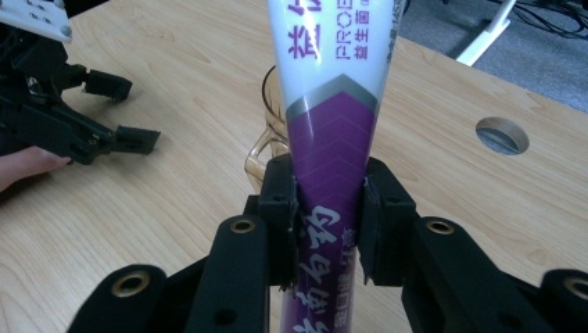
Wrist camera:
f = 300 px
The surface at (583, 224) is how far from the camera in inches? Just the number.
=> 9.7
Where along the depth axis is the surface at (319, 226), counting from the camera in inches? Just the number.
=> 3.4
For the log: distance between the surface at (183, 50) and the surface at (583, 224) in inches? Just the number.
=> 17.6
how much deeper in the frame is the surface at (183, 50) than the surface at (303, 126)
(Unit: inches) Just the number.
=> 11.9
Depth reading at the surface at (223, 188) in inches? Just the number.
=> 10.7
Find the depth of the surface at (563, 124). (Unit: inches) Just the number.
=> 12.2
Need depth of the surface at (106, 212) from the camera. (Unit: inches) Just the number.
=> 10.2
